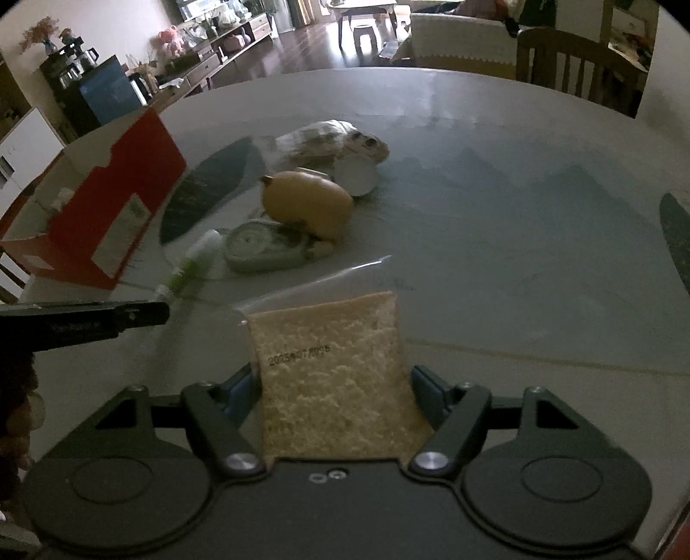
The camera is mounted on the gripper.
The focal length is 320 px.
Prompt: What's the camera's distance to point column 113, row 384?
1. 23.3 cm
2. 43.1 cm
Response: 1

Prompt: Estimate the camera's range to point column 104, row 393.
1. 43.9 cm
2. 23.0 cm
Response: 2

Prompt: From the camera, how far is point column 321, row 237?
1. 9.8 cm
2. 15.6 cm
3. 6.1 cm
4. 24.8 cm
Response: 4

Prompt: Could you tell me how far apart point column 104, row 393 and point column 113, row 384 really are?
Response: 1.6 cm

